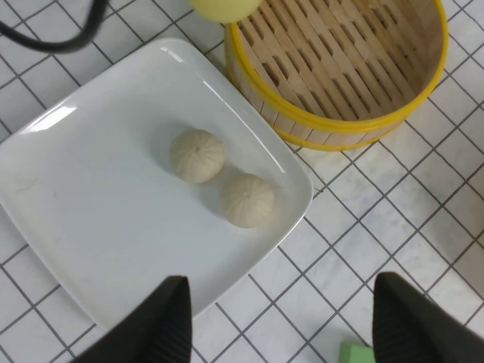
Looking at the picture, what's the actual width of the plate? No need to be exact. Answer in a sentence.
The plate measures 24 cm across.
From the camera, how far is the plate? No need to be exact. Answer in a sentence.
The plate appears at a camera distance of 44 cm.
